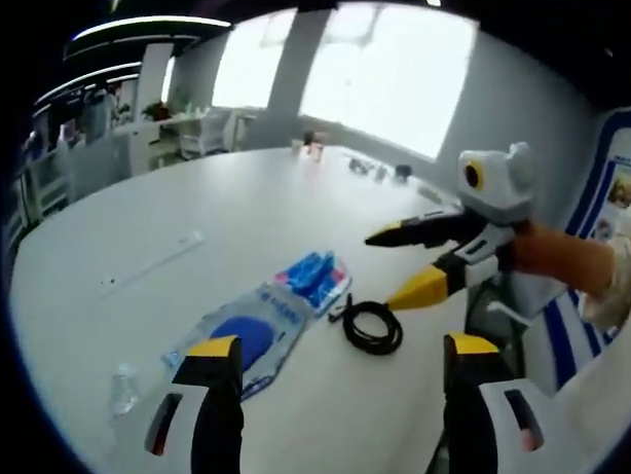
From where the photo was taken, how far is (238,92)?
290.4cm

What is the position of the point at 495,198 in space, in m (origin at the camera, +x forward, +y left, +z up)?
(0.141, -0.156, 0.036)

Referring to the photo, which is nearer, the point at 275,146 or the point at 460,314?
the point at 460,314

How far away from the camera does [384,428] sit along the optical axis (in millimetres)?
199

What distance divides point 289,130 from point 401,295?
2934 mm

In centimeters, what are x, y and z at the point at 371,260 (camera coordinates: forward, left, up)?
(51.4, -13.5, -5.7)

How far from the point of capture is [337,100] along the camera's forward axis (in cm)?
217.0

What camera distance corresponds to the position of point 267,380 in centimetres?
23.8

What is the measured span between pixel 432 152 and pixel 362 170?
1128mm

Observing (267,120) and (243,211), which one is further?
(267,120)

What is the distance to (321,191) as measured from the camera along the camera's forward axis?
0.81 metres

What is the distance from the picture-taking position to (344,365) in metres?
0.28

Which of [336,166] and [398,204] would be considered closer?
[398,204]

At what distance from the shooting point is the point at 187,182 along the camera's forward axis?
0.68 meters

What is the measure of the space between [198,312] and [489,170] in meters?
0.42

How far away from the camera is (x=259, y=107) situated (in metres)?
2.78

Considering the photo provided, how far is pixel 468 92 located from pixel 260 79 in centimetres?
277.3

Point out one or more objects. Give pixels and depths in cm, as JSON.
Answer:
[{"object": "white table", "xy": [224, 214], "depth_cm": 55.3}]
